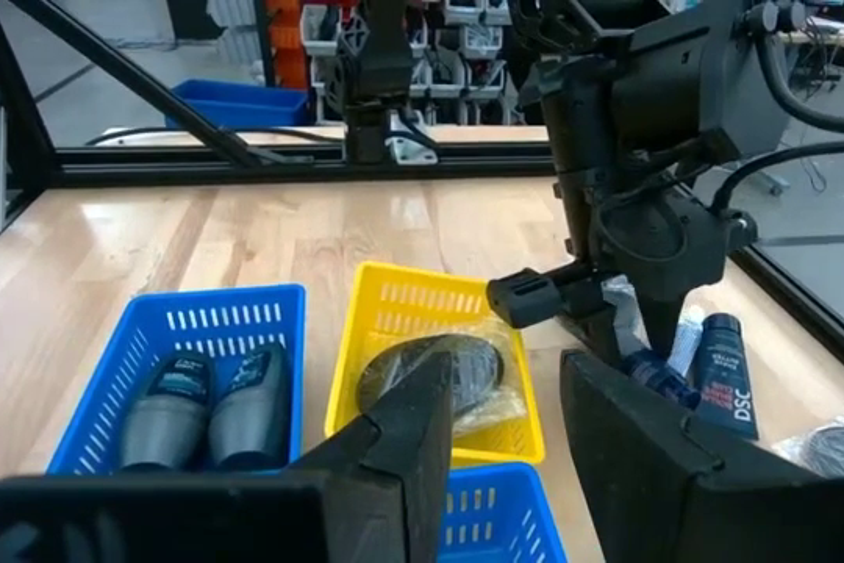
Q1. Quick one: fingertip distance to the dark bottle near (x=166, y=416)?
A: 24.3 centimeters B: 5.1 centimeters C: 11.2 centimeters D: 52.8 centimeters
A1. A

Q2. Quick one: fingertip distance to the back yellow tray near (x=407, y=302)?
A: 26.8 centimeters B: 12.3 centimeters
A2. A

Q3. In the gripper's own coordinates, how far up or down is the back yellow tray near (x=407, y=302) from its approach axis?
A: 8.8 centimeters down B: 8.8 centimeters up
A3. A

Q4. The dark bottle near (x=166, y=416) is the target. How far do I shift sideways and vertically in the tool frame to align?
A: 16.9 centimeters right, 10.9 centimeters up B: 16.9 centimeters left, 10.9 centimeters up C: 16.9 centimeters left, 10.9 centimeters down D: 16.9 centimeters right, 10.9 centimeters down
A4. C

